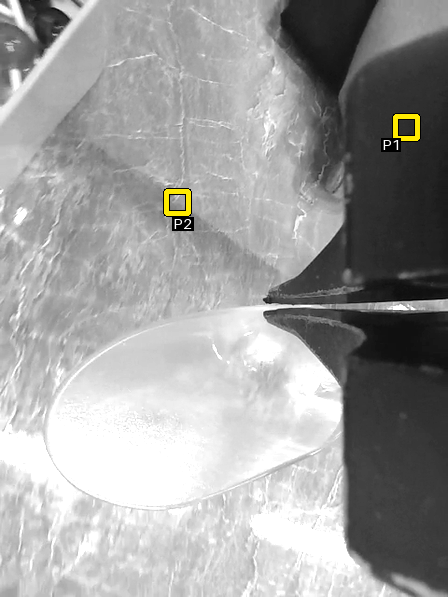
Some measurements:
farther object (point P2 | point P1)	point P2
